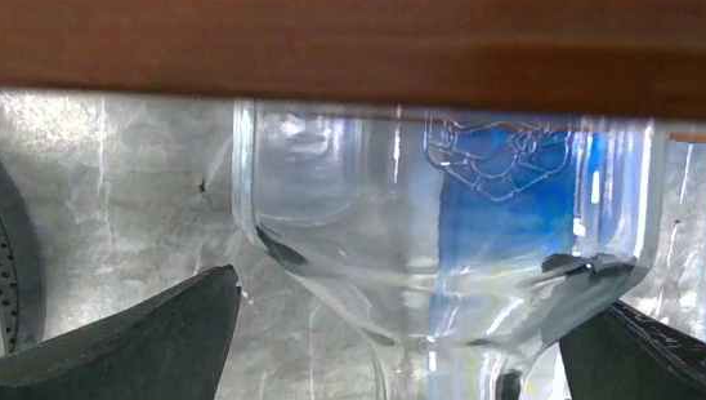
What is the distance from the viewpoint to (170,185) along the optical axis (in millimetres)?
224

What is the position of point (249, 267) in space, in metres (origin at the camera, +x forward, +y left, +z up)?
(0.239, 0.043, -0.029)

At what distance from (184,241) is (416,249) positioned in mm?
164

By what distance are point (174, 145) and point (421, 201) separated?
0.531 ft

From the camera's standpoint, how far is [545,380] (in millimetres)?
295

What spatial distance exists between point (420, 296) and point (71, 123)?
170mm

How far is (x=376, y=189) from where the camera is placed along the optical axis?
82mm

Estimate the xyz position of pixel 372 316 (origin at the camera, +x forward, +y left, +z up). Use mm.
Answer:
(93, -4, -20)

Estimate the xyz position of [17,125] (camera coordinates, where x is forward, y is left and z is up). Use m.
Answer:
(0.205, 0.114, 0.025)

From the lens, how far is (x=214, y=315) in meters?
0.137

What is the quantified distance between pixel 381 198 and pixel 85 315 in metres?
0.179

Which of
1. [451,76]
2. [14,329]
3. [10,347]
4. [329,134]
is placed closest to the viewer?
[451,76]

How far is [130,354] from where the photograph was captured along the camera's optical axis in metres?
0.098

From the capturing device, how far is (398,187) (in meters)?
0.082

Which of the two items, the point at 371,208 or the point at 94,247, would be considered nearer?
the point at 371,208

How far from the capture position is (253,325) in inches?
9.56

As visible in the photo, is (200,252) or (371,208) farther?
(200,252)

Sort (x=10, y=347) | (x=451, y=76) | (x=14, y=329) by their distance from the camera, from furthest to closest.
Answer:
(x=14, y=329) → (x=10, y=347) → (x=451, y=76)

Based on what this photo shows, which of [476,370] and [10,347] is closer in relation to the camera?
[476,370]

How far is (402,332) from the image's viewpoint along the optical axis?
9.4cm

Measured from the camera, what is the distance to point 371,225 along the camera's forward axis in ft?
0.275

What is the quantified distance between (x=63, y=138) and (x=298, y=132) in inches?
6.23

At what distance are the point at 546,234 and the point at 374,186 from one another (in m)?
0.027
